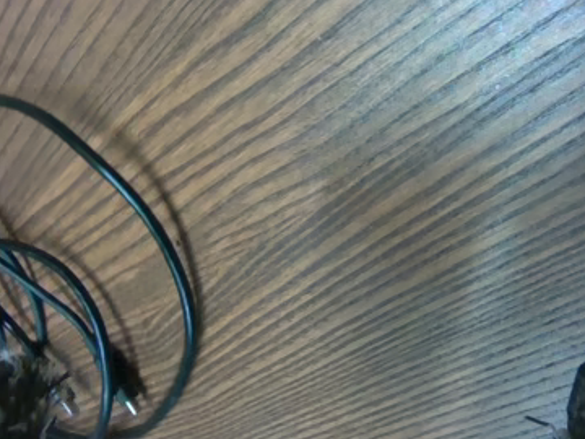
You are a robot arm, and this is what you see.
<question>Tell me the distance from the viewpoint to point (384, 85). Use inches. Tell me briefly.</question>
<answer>Looks like 5.8 inches.</answer>
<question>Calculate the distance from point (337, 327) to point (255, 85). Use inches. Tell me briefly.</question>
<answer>I get 3.3 inches.</answer>
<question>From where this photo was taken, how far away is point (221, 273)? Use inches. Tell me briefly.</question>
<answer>That's 7.8 inches.</answer>
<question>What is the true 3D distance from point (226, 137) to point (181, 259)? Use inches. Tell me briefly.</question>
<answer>Close to 2.2 inches.</answer>
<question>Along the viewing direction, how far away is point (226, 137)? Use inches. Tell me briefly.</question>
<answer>Depth: 7.1 inches.</answer>
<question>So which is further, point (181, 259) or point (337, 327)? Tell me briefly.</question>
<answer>point (181, 259)</answer>
